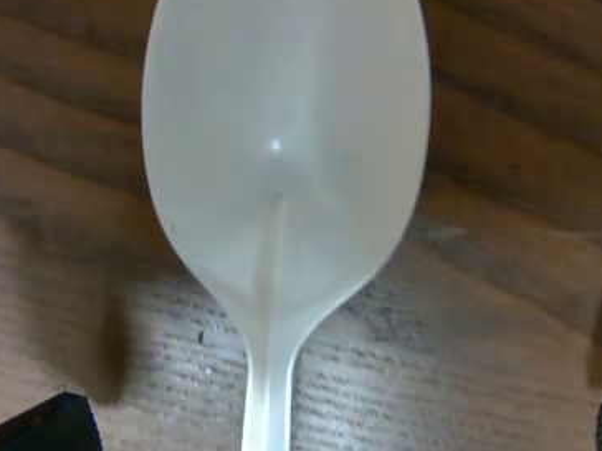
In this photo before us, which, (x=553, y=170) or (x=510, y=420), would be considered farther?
(x=510, y=420)

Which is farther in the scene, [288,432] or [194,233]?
[288,432]

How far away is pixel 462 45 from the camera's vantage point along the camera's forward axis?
0.077 metres

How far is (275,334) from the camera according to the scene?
3.46 inches

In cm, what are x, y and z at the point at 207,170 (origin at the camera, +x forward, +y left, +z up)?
(7.9, 1.3, 0.8)

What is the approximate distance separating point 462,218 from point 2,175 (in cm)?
7.4

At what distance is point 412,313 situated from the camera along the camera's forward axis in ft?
0.311

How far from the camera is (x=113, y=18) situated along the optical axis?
0.078 meters

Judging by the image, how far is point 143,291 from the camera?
0.096m

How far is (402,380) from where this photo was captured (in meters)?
0.101

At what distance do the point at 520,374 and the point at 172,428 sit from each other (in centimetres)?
6.9

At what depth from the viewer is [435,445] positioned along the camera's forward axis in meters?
0.107

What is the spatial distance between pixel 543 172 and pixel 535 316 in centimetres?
2.7

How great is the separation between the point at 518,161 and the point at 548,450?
2.50 inches

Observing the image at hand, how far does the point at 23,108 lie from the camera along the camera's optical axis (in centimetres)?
8.4

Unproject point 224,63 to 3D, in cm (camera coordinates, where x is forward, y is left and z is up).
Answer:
(7.5, 1.0, 2.2)

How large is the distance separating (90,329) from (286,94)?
2.24 inches

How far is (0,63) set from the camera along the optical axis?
0.082m

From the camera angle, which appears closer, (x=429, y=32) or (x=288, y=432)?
(x=429, y=32)

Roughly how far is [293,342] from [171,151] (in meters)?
0.037

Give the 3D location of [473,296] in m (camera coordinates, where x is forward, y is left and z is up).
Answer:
(0.093, -0.031, -0.013)
